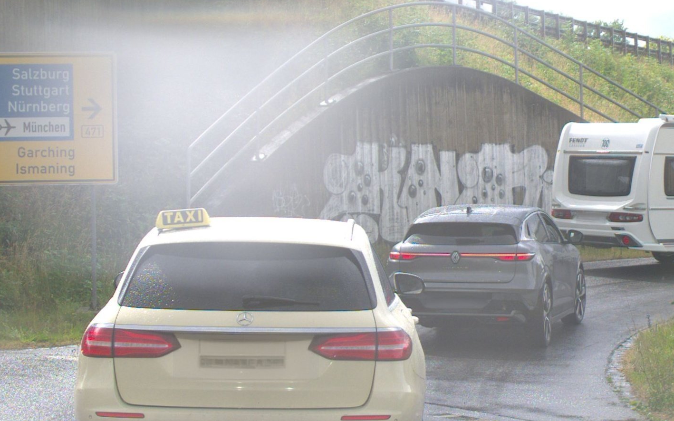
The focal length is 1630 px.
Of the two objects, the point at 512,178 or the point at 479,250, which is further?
the point at 512,178

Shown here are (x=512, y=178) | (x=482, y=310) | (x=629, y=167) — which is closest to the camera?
(x=482, y=310)

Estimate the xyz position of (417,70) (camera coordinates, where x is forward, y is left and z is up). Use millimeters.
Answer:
(30531, -1498, 2619)

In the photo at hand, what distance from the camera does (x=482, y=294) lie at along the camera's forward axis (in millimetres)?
16882

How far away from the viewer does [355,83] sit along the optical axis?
29908 millimetres

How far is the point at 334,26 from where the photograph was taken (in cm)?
3115

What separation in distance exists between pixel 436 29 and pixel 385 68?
3.67 metres

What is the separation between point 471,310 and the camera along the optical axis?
55.1 ft

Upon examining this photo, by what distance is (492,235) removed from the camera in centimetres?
1710

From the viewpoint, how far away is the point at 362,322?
7832 mm

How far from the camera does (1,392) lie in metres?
13.6

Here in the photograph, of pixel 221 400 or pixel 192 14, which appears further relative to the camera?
pixel 192 14

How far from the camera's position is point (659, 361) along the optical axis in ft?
48.7

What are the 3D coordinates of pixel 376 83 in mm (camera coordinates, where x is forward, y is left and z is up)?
(29576, -712, 2288)

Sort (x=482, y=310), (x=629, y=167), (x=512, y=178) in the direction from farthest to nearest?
1. (x=512, y=178)
2. (x=629, y=167)
3. (x=482, y=310)

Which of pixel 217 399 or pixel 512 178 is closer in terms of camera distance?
pixel 217 399

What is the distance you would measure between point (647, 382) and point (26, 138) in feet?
35.9

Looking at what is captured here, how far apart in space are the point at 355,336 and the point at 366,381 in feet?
0.74

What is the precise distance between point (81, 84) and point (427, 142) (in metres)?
9.51

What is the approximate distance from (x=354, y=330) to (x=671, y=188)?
64.0ft

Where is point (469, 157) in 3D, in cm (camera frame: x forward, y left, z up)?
(3104, -253, 102)

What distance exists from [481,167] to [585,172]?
3589 millimetres

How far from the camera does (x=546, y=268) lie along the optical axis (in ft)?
55.7
